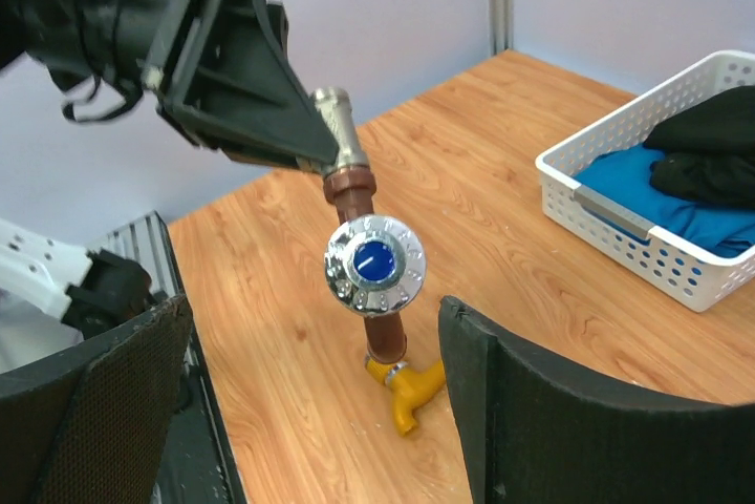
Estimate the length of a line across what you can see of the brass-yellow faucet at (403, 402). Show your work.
True span ≈ 6.6 cm
Edge pixels: (402, 435), (405, 361)
Span in the image = √((405 - 402)² + (435 - 361)²) = 74 px
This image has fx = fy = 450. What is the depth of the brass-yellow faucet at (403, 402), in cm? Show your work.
Distance from the camera = focal length · true span / span in the image = 450 · 6.6 / 74 = 40.1 cm
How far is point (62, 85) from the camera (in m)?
0.296
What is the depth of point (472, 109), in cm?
74.3
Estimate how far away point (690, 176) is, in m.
0.454
